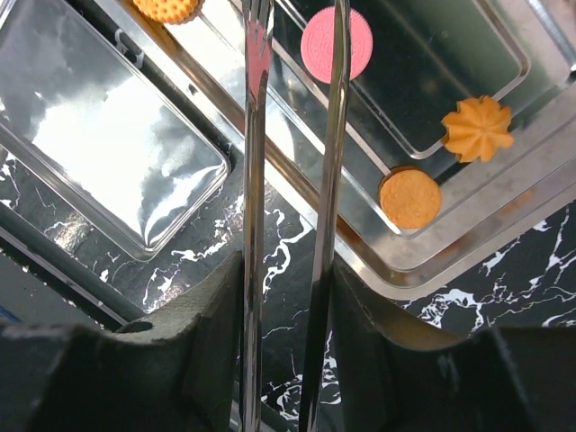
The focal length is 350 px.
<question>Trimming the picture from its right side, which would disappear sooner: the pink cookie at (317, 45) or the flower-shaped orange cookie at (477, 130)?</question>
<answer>the flower-shaped orange cookie</answer>
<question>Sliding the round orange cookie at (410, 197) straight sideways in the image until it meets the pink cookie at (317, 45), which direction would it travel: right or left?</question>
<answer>left</answer>
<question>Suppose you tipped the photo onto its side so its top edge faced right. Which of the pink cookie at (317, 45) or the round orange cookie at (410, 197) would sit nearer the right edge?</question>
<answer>the pink cookie</answer>
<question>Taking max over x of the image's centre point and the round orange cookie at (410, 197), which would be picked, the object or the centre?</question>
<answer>the object</answer>
